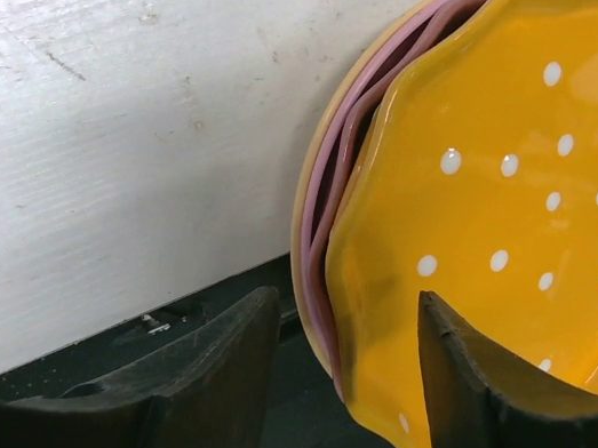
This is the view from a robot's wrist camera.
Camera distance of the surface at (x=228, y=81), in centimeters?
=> The surface at (x=228, y=81) sits about 18.0 cm away.
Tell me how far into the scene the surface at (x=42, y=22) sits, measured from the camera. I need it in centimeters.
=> It's 15.9 cm away.
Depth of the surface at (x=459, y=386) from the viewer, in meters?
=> Approximately 0.078 m.
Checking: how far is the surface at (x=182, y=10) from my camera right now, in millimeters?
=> Estimated at 169 mm.
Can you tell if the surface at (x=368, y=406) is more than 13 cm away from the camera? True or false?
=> True.
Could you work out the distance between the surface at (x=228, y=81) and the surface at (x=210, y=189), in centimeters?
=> It comes to 3.9 cm.
